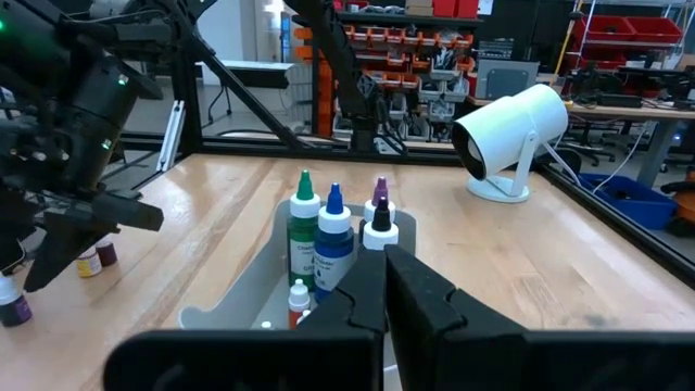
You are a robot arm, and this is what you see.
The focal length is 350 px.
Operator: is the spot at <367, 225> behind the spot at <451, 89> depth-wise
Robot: No
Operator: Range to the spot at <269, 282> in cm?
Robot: 33.9 cm
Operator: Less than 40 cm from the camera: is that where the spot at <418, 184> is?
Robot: No
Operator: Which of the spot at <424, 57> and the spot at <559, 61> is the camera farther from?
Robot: The spot at <559, 61>
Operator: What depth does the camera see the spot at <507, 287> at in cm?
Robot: 37.0 cm
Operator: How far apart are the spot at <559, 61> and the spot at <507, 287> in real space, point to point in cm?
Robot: 391.6 cm
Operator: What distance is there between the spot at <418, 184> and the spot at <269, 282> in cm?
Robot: 37.1 cm
